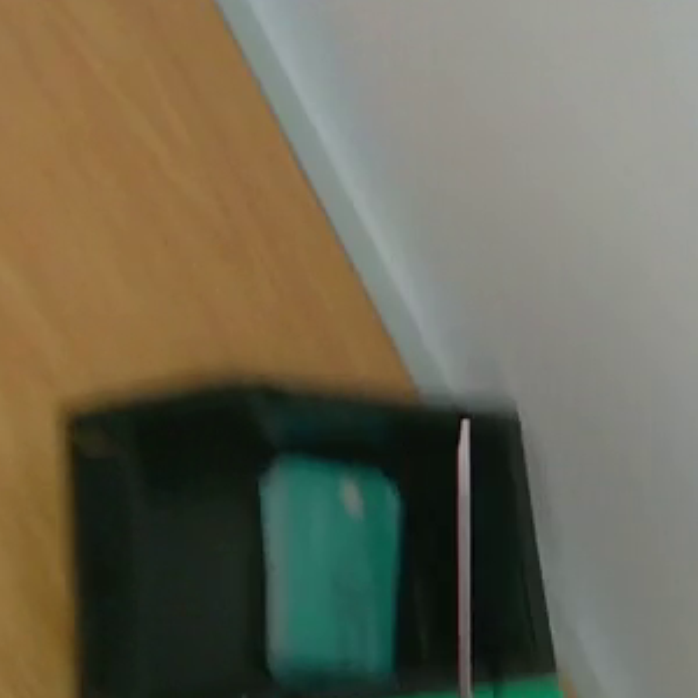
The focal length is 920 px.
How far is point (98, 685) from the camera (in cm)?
31.0
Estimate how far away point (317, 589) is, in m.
0.39
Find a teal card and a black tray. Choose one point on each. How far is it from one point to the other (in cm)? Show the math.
Teal card: pixel (333, 568), depth ≈ 39.8 cm
Black tray: pixel (140, 580), depth ≈ 32.3 cm
Gap across the image ≈ 5.8 cm
Depth gap = 39.8 - 32.3 = 7.5 cm
Total distance = sqrt(gap across the image^2 + depth gap^2) = sqrt(5.8^2 + 7.5^2) = 9.5 cm
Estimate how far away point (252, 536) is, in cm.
39.1
